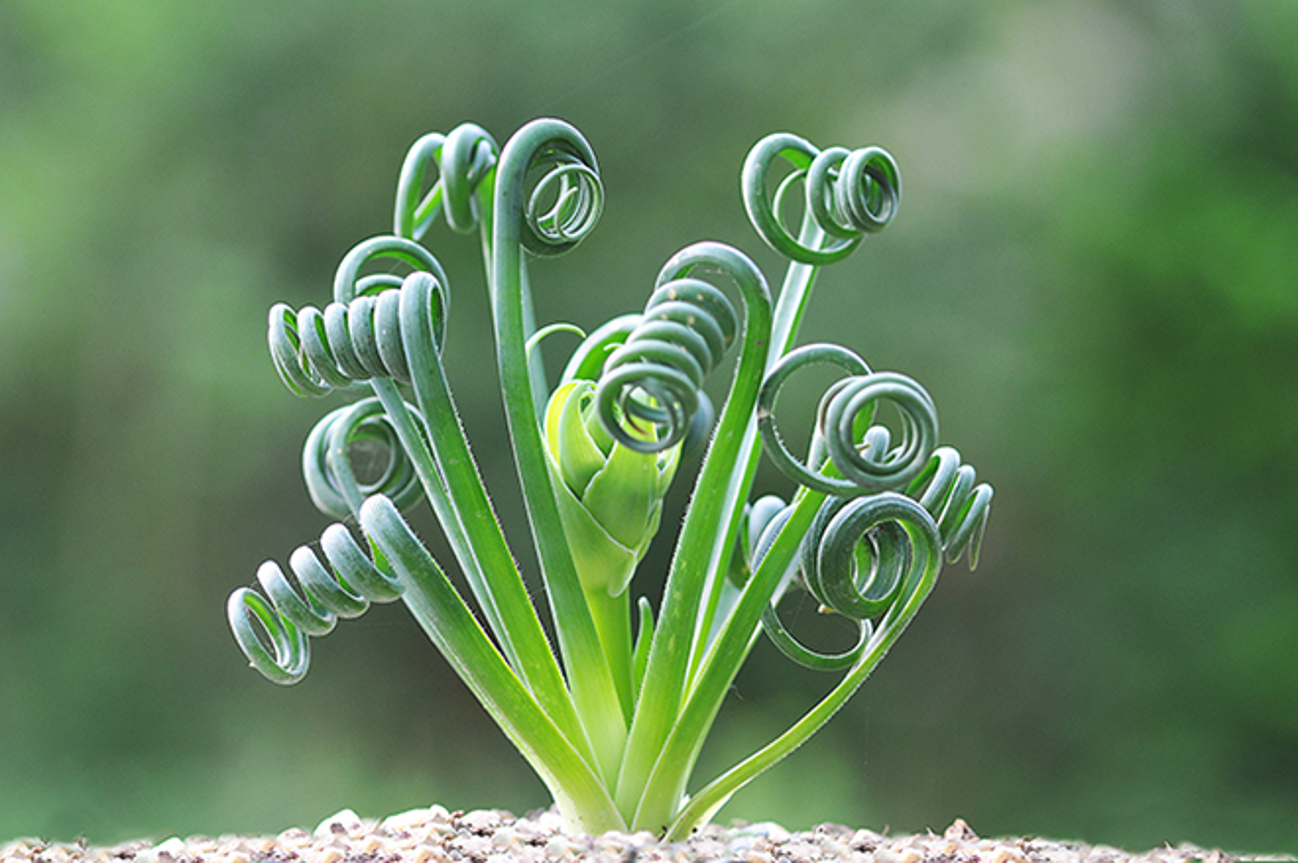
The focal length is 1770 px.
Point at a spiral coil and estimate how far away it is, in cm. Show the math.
Position in the image: (353, 337)
Edge pixels: (276, 364), (445, 303)
Size in pixels = √((445 - 276)² + (364 - 303)²) = 180 px
True size ≈ 3.0 cm
Distance = focal length · true size / size in pixels = 1770 · 3.0 / 180 = 29.5 cm
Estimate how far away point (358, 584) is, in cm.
29.7
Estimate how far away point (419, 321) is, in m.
0.291
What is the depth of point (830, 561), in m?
0.295
